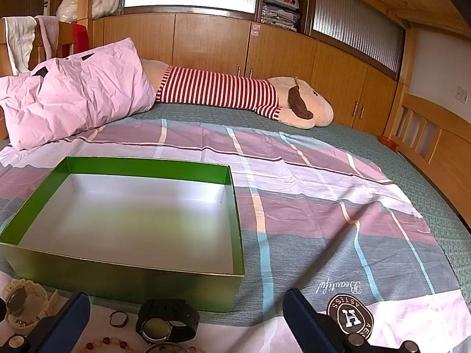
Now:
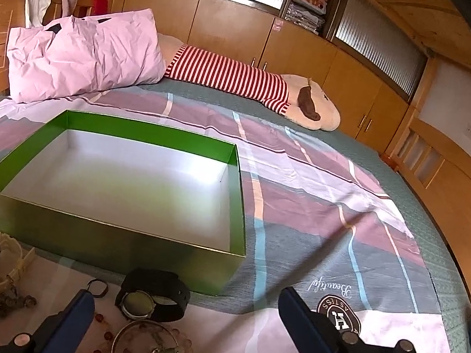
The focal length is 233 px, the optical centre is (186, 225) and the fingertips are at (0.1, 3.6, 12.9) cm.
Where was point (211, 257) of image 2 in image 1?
[214, 280]
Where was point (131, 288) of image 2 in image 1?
[147, 317]
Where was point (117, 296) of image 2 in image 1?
[136, 324]
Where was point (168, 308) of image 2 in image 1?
[183, 329]
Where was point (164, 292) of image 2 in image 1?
[175, 317]
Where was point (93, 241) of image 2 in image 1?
[110, 279]
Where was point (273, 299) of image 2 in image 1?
[280, 308]
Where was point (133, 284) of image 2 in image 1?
[148, 313]
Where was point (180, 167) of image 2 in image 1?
[180, 195]
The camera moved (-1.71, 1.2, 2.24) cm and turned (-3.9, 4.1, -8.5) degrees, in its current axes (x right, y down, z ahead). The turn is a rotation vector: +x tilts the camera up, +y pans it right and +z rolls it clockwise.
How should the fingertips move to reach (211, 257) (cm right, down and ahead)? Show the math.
Match in image 1: (214, 280)
Lens distortion: small
Without the rotation = (214, 280) rotated by (3.9, -4.1, 8.5) degrees = (190, 266)
Parallax in x = 190 - 211 = -21 px
Pixels from centre = 190 - 186 = 4 px
Depth = (focal length × move right - pixels from centre × move ahead) / parallax = (233 × (-1.71) - 4 × 2.24) / (-21) = (-398.43 - 8.96) / (-21) = -407.39 / (-21) = 19.4 cm
Right of the camera = (x - centre x) × depth / focal length = (211 - 186) × 19.4 / 233 = 2.1 cm
Down from the camera = (y - centre y) × depth / focal length = (257 - 225) × 19.4 / 233 = 2.7 cm
From the fingertips = (right, down, depth) - fingertips = (2.1, 2.7, 19.4) - (0.1, 3.6, 12.9) = (2.0, -0.9, 6.5) cm
Between the fingers? no
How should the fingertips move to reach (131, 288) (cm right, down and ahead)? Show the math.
Match in image 1: (147, 317)
Lens distortion: too large to triangulate
Depth ≈ 17.1 cm
Right of the camera ≈ -4.2 cm
Down from the camera ≈ 4.8 cm
From the fingertips = (right, down, depth) - fingertips = (-4.2, 4.8, 17.1) - (0.1, 3.6, 12.9) = (-4.3, 1.2, 4.2) cm
Between the fingers? no
